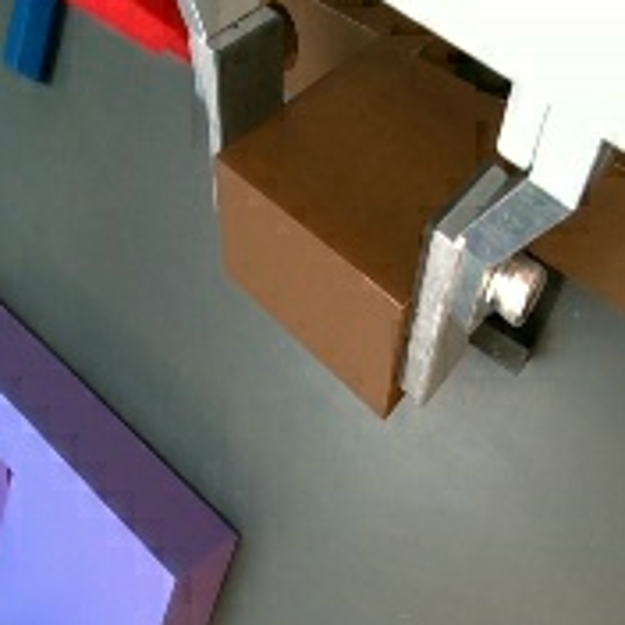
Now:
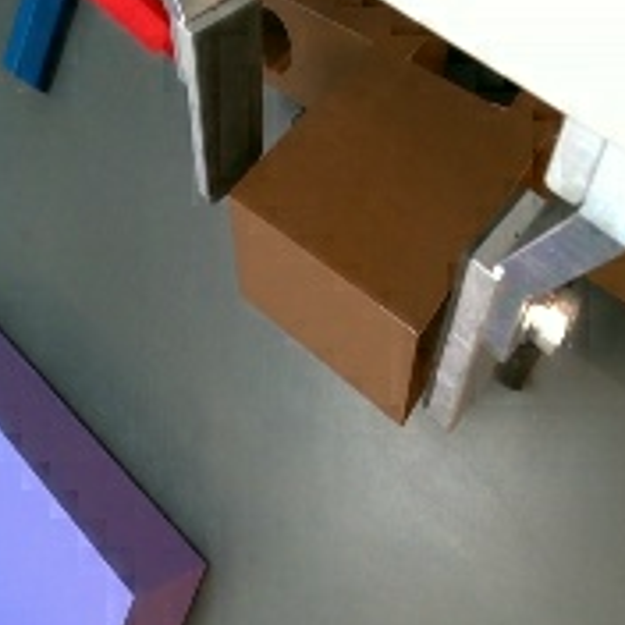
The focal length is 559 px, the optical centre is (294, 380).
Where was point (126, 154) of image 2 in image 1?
[132, 144]
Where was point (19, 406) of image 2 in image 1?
[51, 403]
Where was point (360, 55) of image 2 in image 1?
[363, 53]
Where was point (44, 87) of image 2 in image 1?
[45, 78]
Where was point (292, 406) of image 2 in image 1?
[311, 384]
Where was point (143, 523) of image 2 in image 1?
[177, 504]
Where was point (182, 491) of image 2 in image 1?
[210, 469]
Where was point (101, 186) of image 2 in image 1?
[110, 178]
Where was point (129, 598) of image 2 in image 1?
[171, 580]
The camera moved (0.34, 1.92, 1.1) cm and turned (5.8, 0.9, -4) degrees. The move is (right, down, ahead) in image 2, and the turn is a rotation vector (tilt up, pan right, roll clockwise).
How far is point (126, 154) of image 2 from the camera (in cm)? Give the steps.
Same point in image 1: (132, 144)
Lens distortion: small, but non-square pixels can throw off triangulation
Depth by eye: about 28.9 cm
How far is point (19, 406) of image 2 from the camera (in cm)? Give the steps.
Same point in image 1: (51, 403)
Lens distortion: small
Without the rotation = (51, 403) rotated by (-5.8, -0.9, 4) degrees = (36, 443)
Disparity in y = 443 - 406 = 37 px
Pixels from centre = 443 - 380 = 63 px
Depth = (focal length * move down - pixels from centre * move ahead) / disparity = (559 * 1.92 - 63 * 1.1) / 37 = (1073.28 - 69.3) / 37 = 1003.98 / 37 = 27.1 cm
